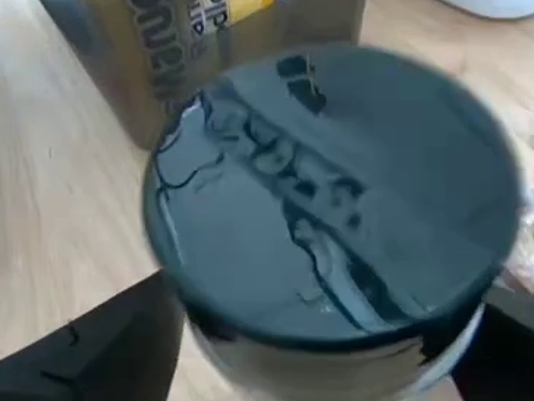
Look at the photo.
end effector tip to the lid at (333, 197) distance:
50 mm
